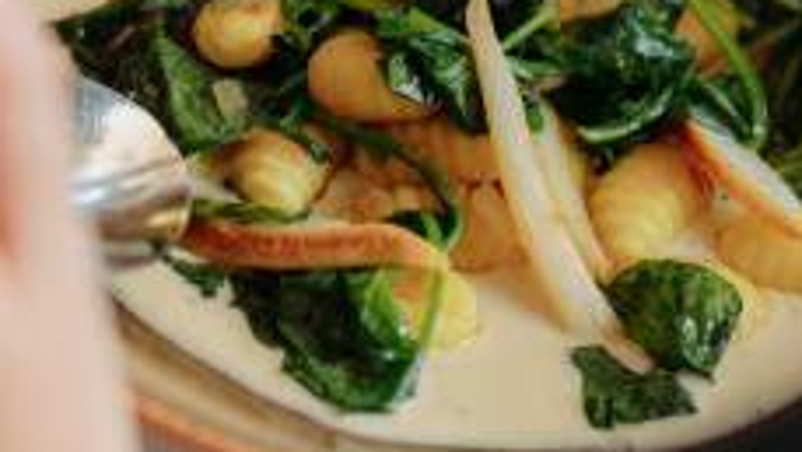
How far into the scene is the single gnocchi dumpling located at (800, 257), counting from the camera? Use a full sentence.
The single gnocchi dumpling located at (800, 257) lies at roughly 0.712 m from the camera.
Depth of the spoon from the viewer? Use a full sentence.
Seen from the camera, the spoon lies at a depth of 0.672 m.
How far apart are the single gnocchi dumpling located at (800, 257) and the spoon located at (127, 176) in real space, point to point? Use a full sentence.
Taking depth into account, the single gnocchi dumpling located at (800, 257) and the spoon located at (127, 176) are 0.123 m apart.
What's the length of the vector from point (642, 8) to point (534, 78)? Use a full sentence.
The real-world distance between point (642, 8) and point (534, 78) is approximately 0.025 m.
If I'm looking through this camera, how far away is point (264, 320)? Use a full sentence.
Point (264, 320) sits 0.690 m from the camera.
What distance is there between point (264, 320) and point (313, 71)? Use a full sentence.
In the real scene, point (264, 320) and point (313, 71) are separated by 0.053 m, point to point.
